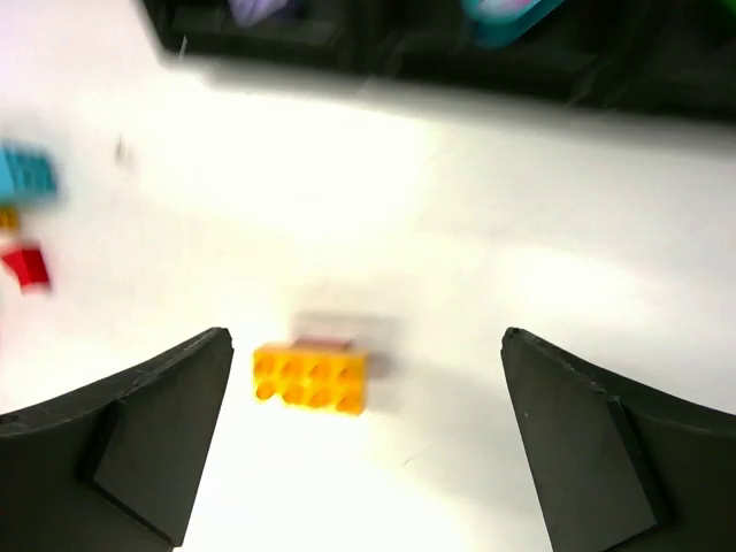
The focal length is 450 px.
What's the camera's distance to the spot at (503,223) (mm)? about 258 millimeters
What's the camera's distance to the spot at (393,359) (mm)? about 277 millimeters
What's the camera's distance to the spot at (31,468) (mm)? about 63 millimeters
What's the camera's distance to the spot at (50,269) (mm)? about 321 millimeters
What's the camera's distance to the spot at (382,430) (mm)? about 282 millimeters
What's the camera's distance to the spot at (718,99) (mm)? about 197 millimeters
